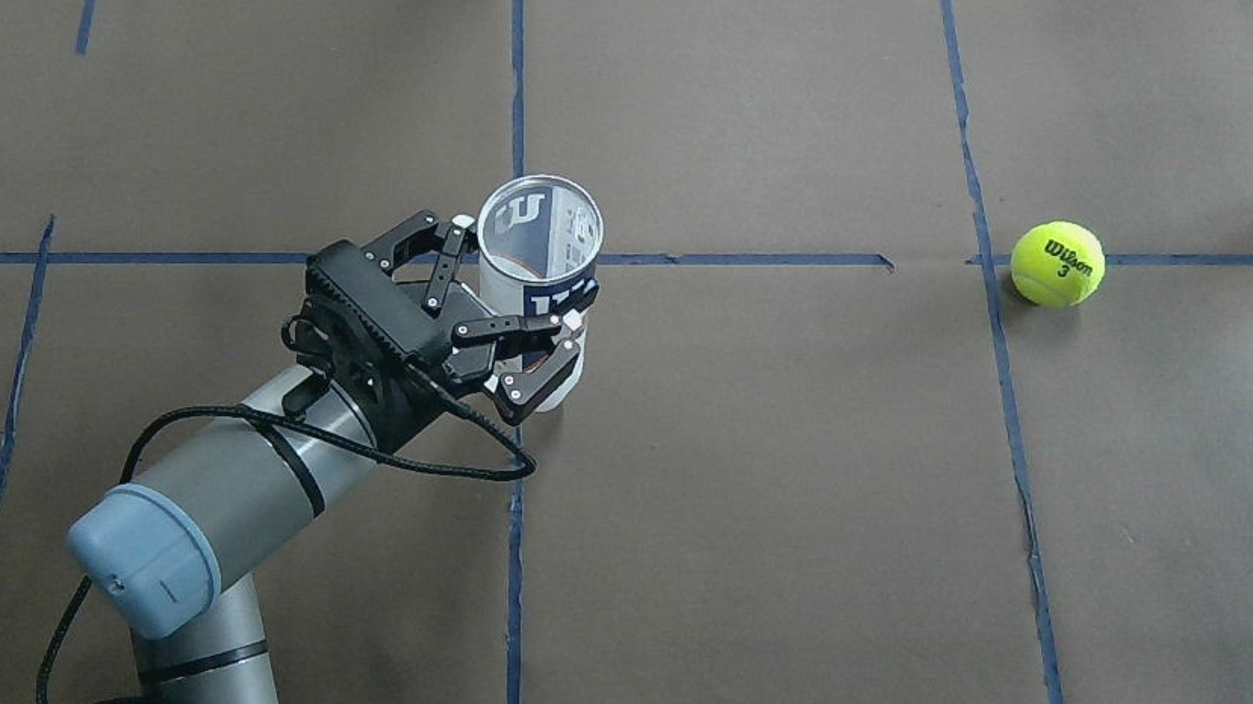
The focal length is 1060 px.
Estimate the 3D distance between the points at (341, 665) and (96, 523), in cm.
30.4
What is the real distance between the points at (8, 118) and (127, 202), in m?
0.144
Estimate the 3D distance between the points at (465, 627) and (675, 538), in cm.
17.4
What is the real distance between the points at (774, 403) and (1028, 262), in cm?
23.2
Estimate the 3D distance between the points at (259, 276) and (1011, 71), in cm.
70.2
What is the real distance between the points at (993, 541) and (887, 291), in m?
0.220
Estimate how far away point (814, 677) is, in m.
0.781
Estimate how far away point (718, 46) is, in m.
0.976
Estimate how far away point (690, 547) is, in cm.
81.3
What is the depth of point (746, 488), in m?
0.827
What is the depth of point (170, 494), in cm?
52.4
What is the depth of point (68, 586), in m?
0.794
